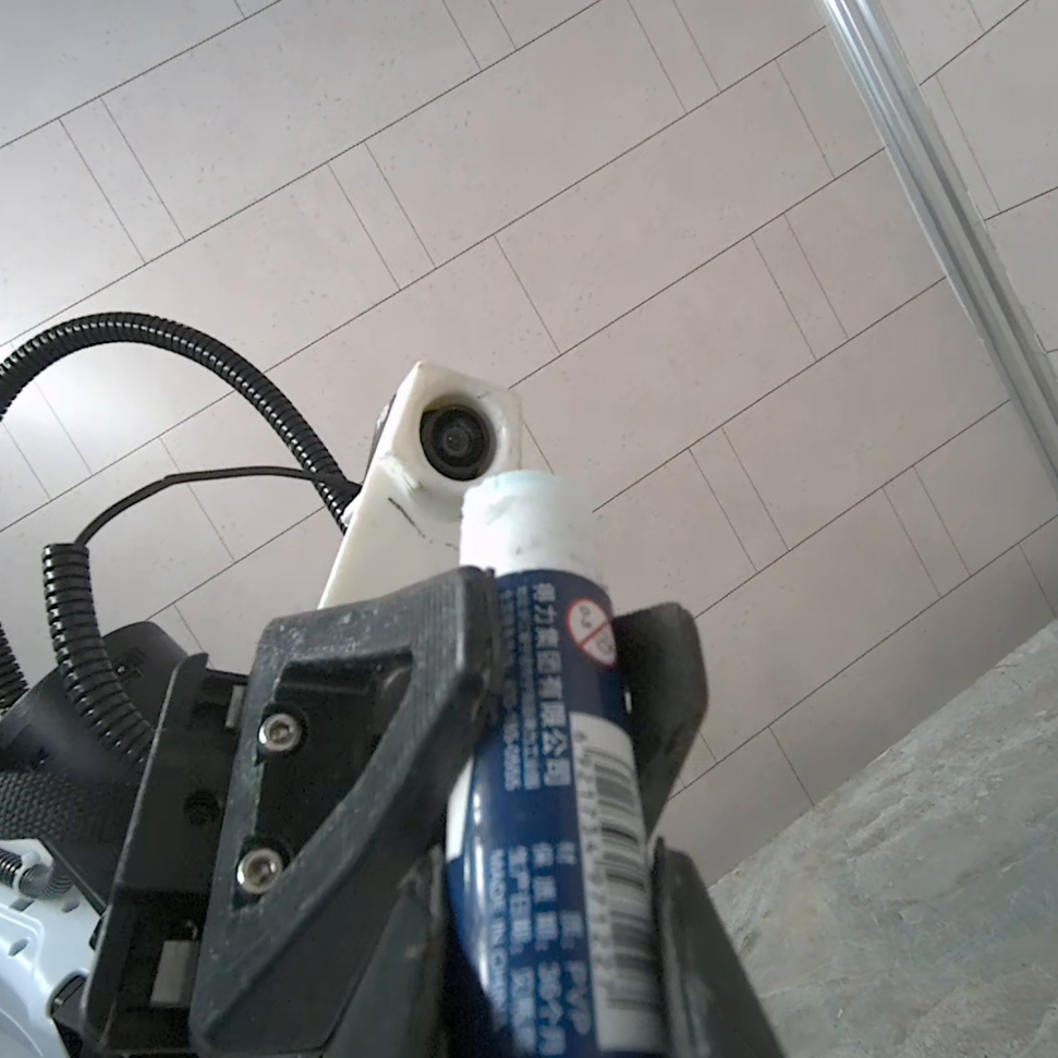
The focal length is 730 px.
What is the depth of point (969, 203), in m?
0.694
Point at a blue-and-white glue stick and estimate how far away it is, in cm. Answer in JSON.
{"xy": [550, 988], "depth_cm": 7.0}
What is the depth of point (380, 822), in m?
0.096
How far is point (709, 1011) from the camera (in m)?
0.065
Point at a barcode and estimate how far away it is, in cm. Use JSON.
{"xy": [609, 802], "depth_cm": 8.7}
